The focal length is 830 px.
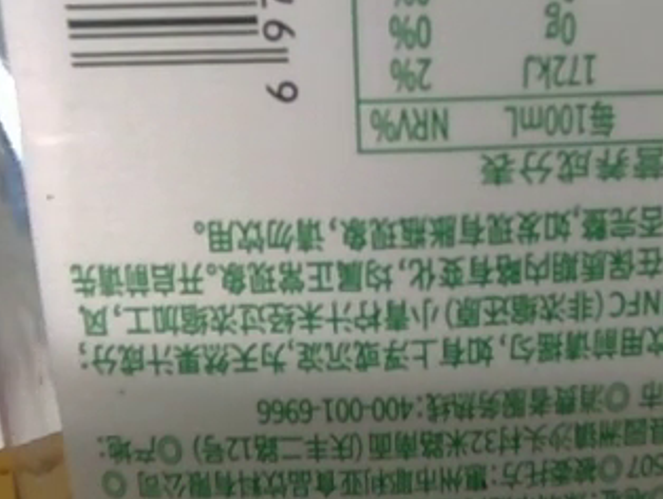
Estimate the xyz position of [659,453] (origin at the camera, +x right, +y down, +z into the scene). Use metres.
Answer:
(0.024, 0.015, 0.061)

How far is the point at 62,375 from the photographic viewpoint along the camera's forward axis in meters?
0.060

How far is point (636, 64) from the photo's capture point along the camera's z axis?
0.169 feet

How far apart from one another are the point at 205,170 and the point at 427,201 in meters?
0.015

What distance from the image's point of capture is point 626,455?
0.201 ft

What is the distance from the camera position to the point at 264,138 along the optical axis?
0.177ft

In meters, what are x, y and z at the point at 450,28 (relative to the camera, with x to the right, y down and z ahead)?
(0.008, -0.014, 0.051)

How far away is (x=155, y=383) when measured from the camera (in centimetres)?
6.0

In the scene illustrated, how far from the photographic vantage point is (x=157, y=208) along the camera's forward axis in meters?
0.056

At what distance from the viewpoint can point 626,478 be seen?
62mm

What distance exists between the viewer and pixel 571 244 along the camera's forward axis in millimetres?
56

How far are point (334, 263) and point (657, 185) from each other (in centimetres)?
2.2

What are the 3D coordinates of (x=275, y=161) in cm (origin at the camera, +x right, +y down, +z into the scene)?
(-0.4, -0.6, 5.5)

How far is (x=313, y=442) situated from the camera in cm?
6.2

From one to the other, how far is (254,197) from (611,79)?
2.5 cm
